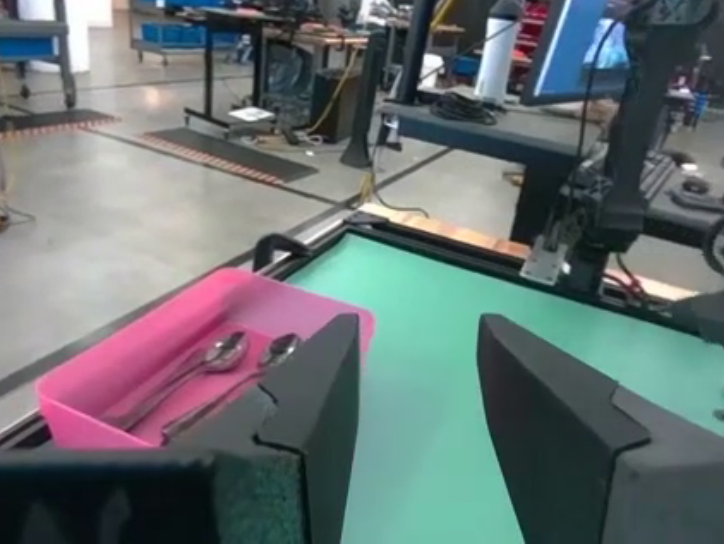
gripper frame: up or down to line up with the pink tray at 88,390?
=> Down.
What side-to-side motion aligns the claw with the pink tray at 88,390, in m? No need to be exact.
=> Left 0.24 m.
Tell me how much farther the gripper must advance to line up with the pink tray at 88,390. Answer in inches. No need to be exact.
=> 11 in.
